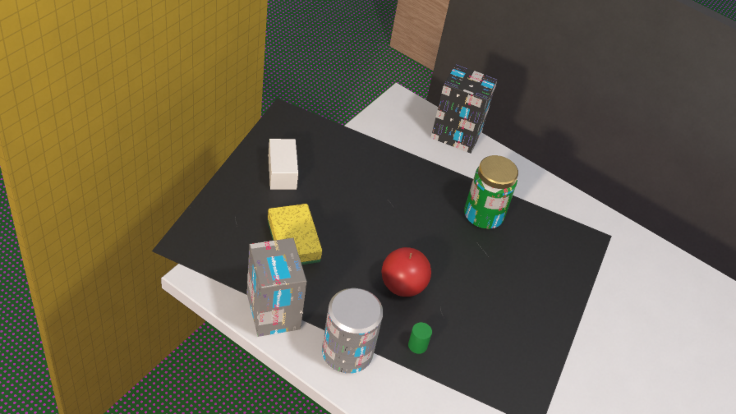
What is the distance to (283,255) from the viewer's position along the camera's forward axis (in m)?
1.310

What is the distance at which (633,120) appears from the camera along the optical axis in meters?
1.695

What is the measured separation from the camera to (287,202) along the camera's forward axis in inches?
60.28

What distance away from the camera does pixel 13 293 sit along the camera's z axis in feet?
7.956

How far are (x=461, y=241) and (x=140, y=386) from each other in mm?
1111

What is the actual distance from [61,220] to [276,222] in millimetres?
462

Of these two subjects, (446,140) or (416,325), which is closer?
(416,325)

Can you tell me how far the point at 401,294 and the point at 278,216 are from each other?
230 mm

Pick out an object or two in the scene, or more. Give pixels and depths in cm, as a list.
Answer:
- box (282, 164): 152.9 cm
- cylinder (420, 338): 134.4 cm
- jar (491, 191): 147.6 cm

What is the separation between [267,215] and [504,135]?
611 mm

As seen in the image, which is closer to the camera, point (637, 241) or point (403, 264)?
point (403, 264)

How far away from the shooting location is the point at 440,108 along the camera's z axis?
1.616 metres

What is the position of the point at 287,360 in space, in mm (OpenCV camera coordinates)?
(-113, 216, 1338)

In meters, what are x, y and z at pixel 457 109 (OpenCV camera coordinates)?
(0.152, -0.165, 1.603)

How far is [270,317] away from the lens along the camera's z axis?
1.327 meters

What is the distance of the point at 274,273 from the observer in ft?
4.220

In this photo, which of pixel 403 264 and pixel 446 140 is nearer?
pixel 403 264

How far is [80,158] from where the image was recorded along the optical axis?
5.364 feet
